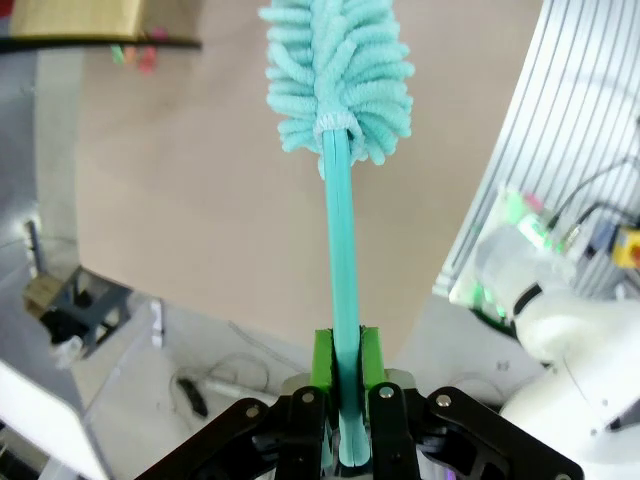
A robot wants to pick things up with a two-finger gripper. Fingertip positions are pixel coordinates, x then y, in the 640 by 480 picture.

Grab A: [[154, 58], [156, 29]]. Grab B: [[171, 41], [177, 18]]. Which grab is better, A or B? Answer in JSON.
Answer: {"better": "A", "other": "misses"}

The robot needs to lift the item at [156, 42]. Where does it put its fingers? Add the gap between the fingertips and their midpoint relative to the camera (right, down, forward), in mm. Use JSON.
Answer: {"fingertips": [[154, 55], [159, 32]], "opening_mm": 31, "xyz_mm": [-212, -257, 376]}

